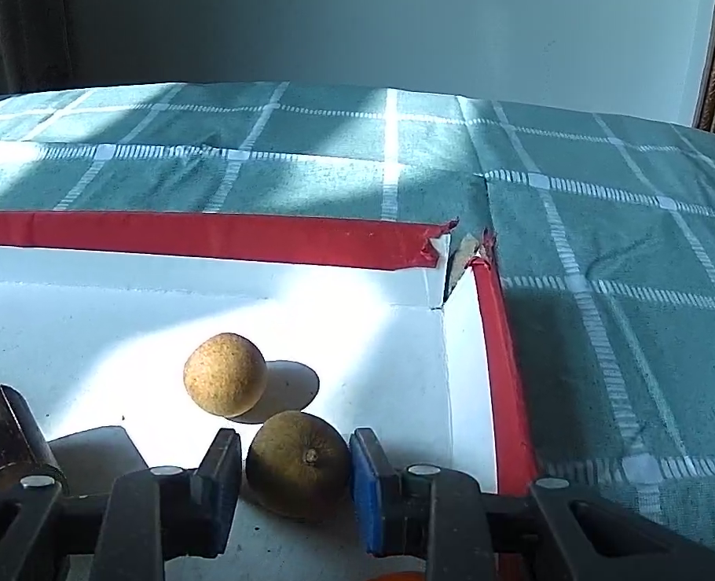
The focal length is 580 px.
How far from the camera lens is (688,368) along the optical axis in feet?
0.72

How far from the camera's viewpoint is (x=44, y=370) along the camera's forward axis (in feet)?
0.64

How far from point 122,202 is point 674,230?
32.8cm

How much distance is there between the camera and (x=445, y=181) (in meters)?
0.35

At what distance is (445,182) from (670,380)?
181mm

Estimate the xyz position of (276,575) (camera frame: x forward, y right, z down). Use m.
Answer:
(0.144, -0.021, 0.077)

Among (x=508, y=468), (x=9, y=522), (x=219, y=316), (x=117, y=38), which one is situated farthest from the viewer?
(x=117, y=38)

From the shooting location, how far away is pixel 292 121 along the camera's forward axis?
0.41 meters

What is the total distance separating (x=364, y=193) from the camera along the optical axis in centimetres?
32.8

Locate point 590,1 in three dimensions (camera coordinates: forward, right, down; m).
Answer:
(0.820, 0.388, -0.465)

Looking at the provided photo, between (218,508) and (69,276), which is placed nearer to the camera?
(218,508)

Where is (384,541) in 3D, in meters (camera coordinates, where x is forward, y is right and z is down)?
(0.098, 0.005, 0.044)

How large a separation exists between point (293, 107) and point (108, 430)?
32.3 centimetres

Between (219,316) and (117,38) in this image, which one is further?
(117,38)

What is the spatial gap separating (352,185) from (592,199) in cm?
15.0

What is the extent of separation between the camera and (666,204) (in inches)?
13.93

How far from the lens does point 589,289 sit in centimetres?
26.3

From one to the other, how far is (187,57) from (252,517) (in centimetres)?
108.4

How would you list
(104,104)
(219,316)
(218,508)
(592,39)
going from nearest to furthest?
(218,508) < (219,316) < (104,104) < (592,39)

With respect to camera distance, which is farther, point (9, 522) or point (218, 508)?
point (218, 508)

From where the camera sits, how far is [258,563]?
5.78 inches

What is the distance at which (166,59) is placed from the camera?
1.07 m

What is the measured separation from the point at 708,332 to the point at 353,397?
0.569 ft
